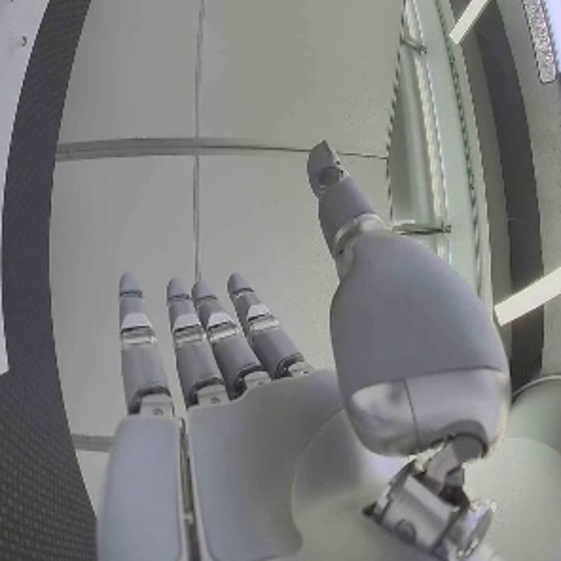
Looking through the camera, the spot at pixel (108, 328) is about 0.715 metres away.
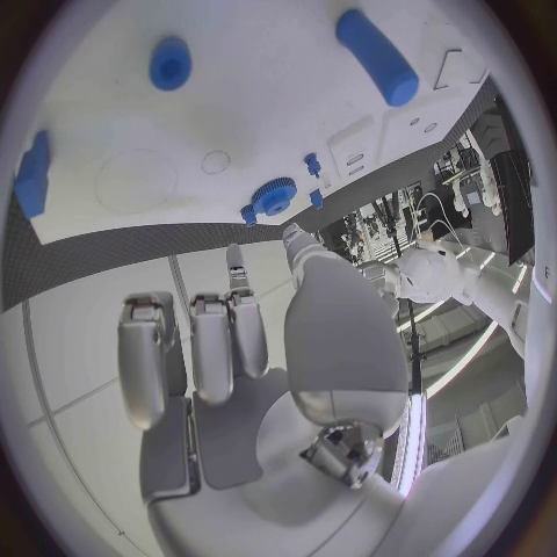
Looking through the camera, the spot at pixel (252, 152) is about 0.113 metres away.
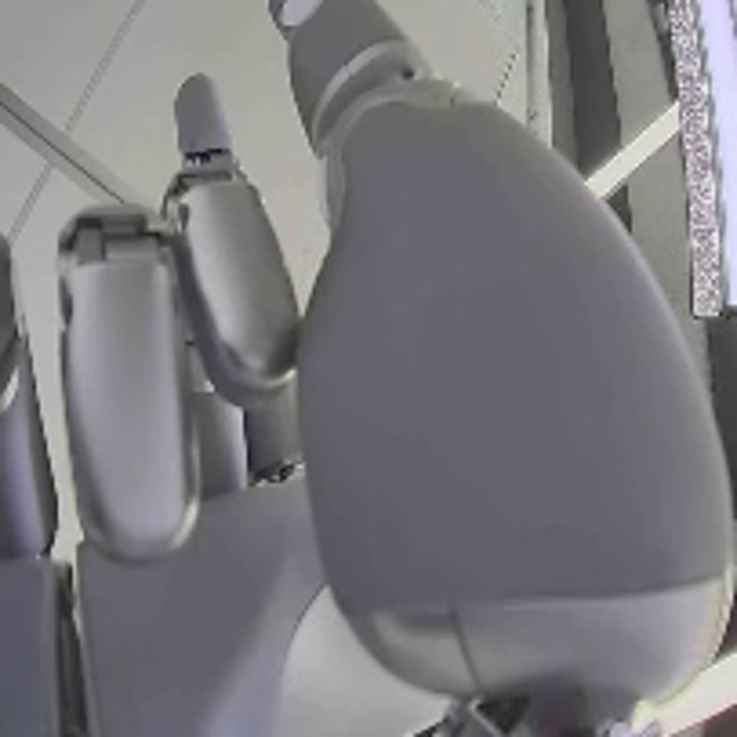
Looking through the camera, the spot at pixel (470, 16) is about 1.353 metres away.
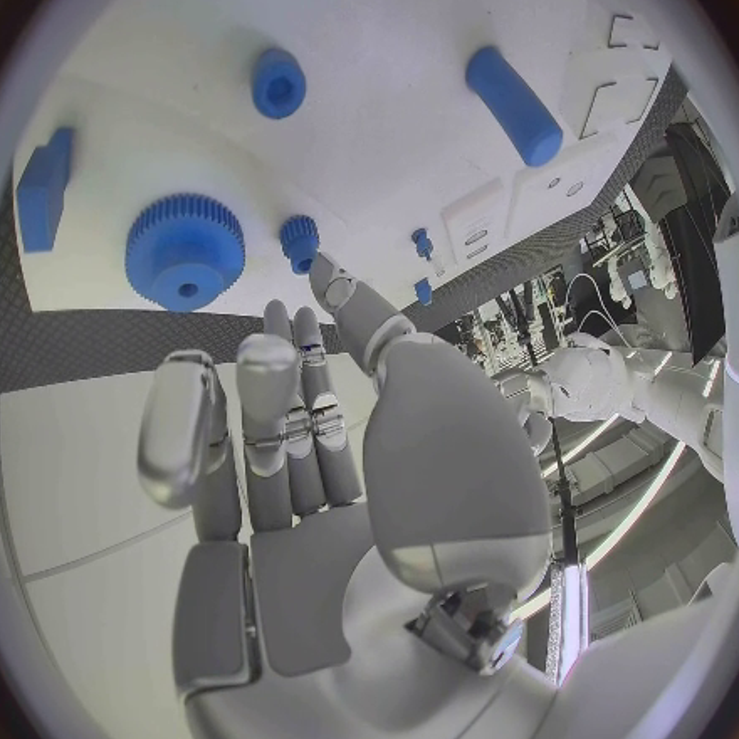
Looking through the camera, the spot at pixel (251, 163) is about 0.069 metres away.
